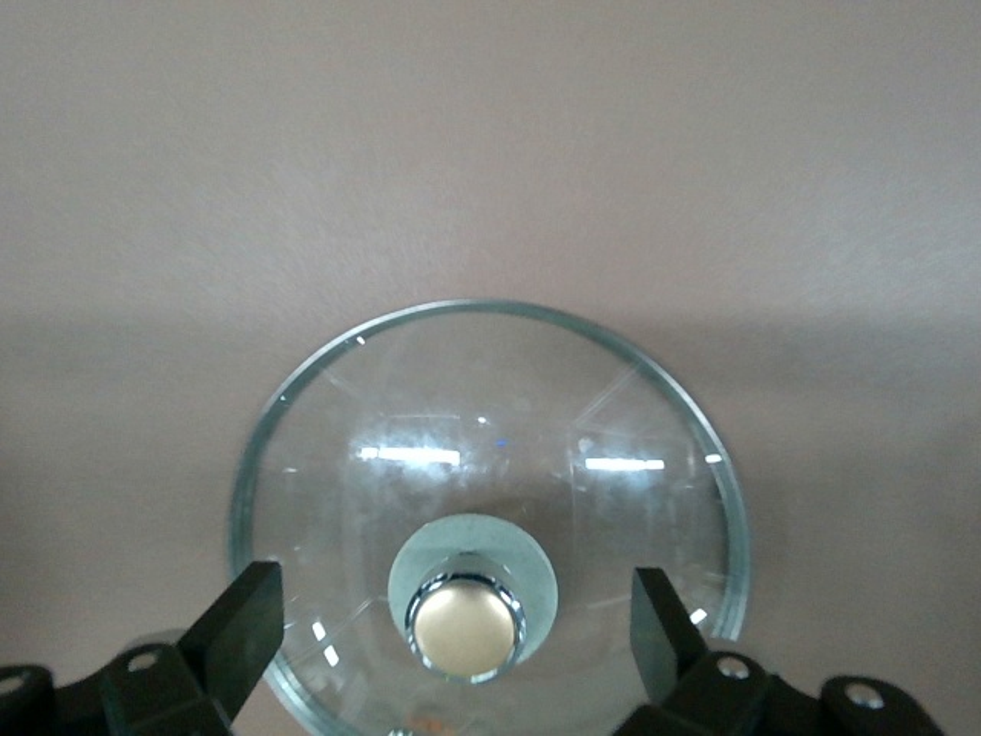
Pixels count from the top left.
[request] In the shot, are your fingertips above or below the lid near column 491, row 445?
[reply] below
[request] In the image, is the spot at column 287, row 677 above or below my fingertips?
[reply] below
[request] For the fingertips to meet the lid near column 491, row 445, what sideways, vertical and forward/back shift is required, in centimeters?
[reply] 0.8 right, 2.0 up and 11.0 forward
